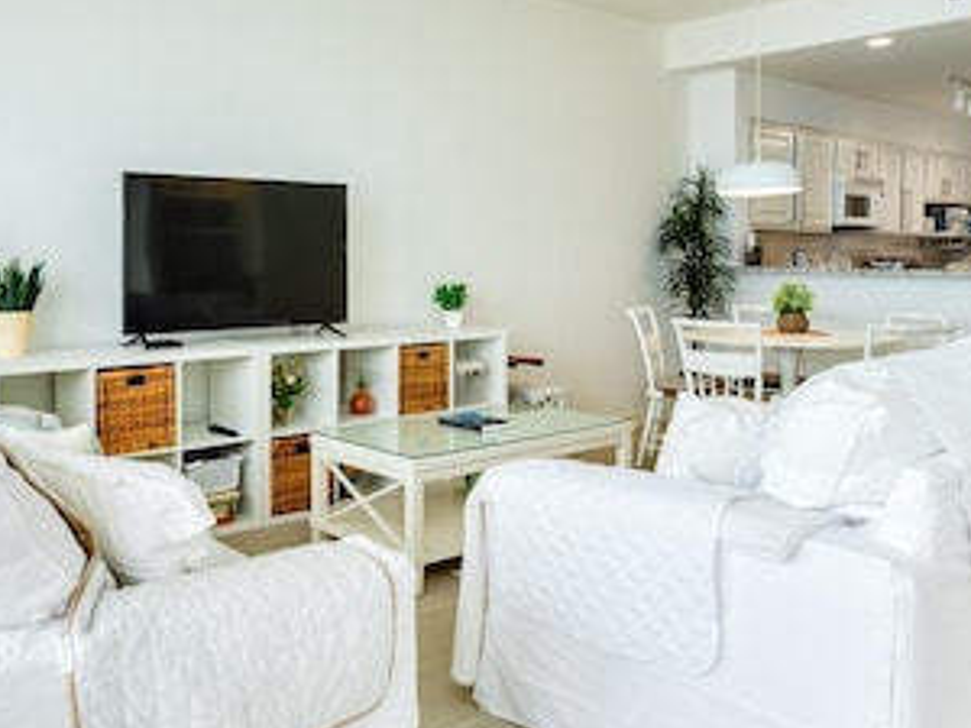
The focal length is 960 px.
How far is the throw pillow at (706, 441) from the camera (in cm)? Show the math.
Endpoints: (663, 434), (760, 453)
Actual size ≈ 22.4 cm
Size in pixels = √((760 - 663)² + (453 - 434)²) = 99 px
Depth = focal length · actual size / size in pixels = 960 · 22.4 / 99 = 217.2 cm
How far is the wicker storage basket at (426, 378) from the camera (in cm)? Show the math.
Endpoints: (423, 342), (423, 413)
Actual size ≈ 32.9 cm
Size in pixels = 413 - 342 = 71 px
Depth = focal length · actual size / size in pixels = 960 · 32.9 / 71 = 444.8 cm
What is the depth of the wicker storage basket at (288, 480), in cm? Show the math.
Endpoints: (290, 435), (290, 515)
Actual size ≈ 33.7 cm
Size in pixels = 515 - 435 = 80 px
Depth = focal length · actual size / size in pixels = 960 · 33.7 / 80 = 404.4 cm
